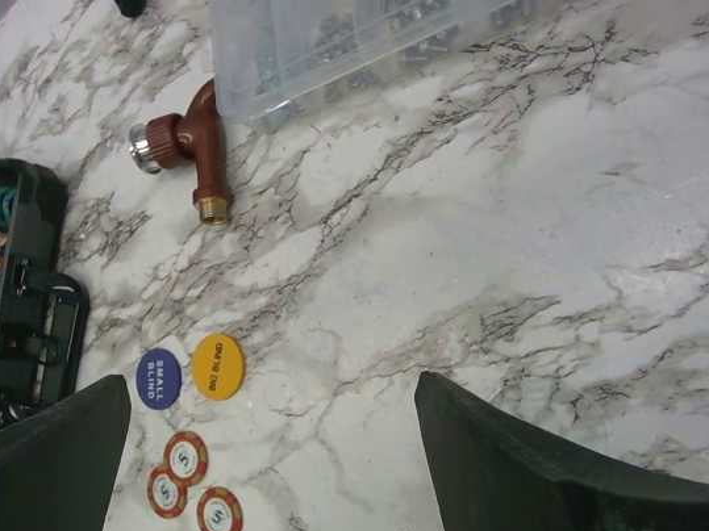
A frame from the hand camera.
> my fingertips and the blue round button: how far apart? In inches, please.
Around 10.6 inches to the blue round button.
